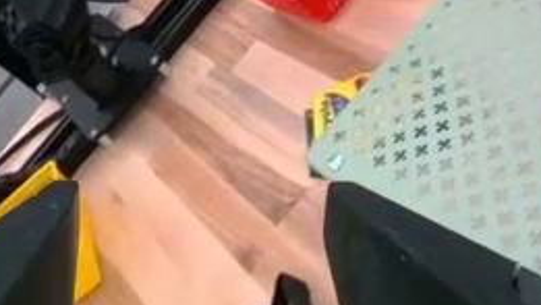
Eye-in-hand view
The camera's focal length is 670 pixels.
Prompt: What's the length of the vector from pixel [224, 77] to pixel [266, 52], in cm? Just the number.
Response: 5.2

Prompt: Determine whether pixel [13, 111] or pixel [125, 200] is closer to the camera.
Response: pixel [125, 200]

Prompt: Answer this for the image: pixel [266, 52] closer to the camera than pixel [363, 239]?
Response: no

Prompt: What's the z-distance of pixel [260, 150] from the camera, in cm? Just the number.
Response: 62.8

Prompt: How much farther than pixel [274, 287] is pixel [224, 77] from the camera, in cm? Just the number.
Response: 18.7

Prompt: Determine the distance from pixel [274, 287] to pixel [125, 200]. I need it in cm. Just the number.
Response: 23.9

